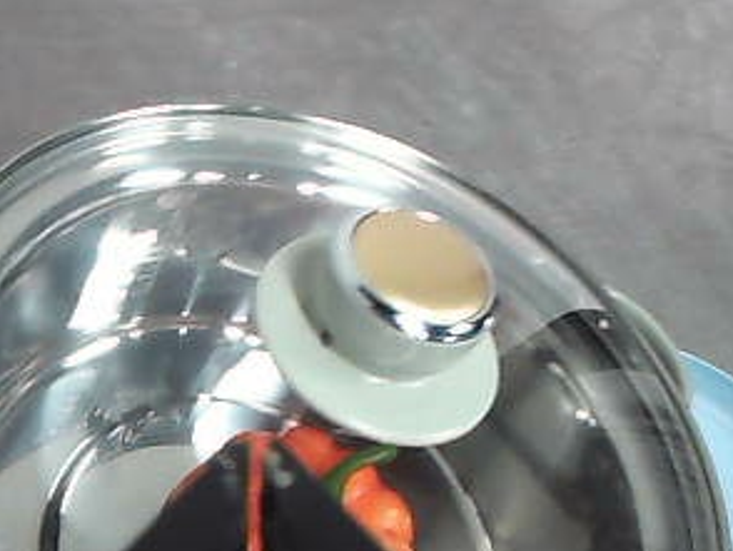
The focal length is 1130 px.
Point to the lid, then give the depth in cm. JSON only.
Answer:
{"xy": [113, 275], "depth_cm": 37.8}

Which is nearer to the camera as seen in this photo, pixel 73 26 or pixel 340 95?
pixel 73 26

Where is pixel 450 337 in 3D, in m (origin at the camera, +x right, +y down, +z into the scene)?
(0.020, 0.015, 0.282)

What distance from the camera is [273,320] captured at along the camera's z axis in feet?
0.974

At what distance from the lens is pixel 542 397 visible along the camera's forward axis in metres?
0.408

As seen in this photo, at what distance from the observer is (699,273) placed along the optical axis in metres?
0.689

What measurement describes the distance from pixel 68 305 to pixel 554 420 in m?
0.172

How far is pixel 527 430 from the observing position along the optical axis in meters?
0.413

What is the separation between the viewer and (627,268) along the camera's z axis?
668 mm

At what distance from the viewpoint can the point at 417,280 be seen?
0.942ft

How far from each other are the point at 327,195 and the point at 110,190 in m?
0.083

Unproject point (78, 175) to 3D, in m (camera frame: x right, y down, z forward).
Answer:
(-0.091, -0.032, 0.350)

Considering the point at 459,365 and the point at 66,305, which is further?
the point at 66,305

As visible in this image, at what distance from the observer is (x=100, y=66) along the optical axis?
612mm

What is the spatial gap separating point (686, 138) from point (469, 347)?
1.789 ft

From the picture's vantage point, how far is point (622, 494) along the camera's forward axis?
1.236 feet

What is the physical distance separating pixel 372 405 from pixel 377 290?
0.030 m

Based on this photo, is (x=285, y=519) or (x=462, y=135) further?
(x=462, y=135)
